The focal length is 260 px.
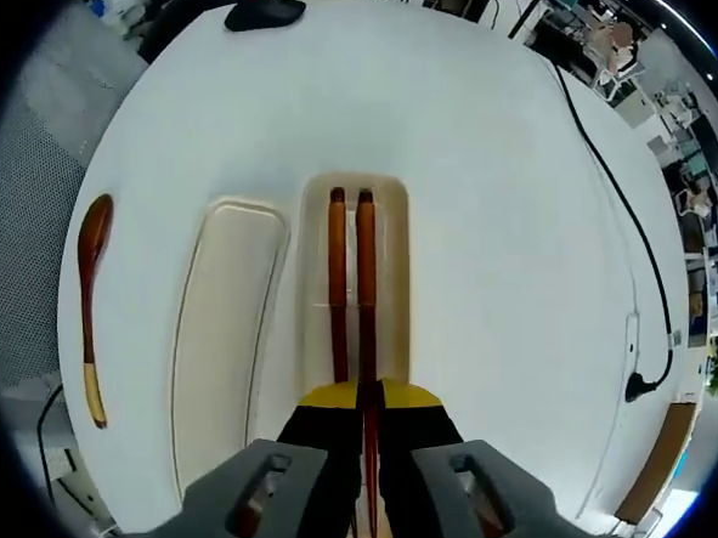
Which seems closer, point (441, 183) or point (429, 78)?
point (441, 183)

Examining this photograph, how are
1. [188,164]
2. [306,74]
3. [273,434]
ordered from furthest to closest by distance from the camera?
[306,74] → [188,164] → [273,434]

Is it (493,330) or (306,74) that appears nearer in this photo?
(493,330)

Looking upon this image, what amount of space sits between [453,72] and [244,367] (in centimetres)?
30.0

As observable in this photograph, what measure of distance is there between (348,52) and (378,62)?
32mm

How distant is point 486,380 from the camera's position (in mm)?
134

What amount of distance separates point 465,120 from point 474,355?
17.8 cm

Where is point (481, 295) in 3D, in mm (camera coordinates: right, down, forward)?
(75, 16, 144)

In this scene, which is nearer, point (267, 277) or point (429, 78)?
point (267, 277)

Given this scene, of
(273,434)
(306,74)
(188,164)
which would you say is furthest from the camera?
(306,74)

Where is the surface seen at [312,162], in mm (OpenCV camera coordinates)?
(-29, -66, 148)

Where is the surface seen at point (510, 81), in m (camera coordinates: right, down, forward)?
(0.177, -0.220, 0.201)

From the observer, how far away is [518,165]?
17.0 centimetres

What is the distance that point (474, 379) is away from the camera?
133 mm

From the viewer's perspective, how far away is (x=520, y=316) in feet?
0.474

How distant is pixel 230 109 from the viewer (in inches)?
5.93

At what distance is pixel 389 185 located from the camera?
0.486 ft

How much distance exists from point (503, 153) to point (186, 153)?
24.3 cm

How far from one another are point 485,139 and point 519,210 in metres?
0.065

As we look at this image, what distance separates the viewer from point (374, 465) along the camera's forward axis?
10.3 cm

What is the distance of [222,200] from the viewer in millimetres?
135

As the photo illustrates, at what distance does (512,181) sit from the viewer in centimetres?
16.5

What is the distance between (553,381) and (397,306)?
0.143m
